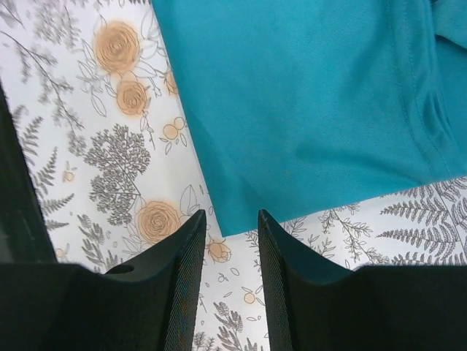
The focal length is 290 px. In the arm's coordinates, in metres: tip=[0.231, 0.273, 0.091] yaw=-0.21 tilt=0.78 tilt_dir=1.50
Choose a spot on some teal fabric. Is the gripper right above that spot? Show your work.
Teal fabric: at (314, 102)
Where the gripper would land: (245, 194)
Error right in the picture ≈ 0.048 m
Error up in the picture ≈ 0.067 m
Picture right, in the arm's axes = (cos(yaw), sin(yaw)) = (cos(-0.21), sin(-0.21)) = (0.978, -0.208)
Picture up, in the arm's axes = (-sin(yaw), cos(yaw)) = (0.208, 0.978)
Move = error right * picture right + error up * picture up = 0.048 * (0.978, -0.208) + 0.067 * (0.208, 0.978) = (0.061, 0.056) m
New position = tip + move = (0.231, 0.273) + (0.061, 0.056) = (0.292, 0.329) m
Length of the move = sqrt(0.061^2 + 0.056^2) = 0.083 m
Lined up (within 0.02 m)? 0.083 >= 0.02, so no
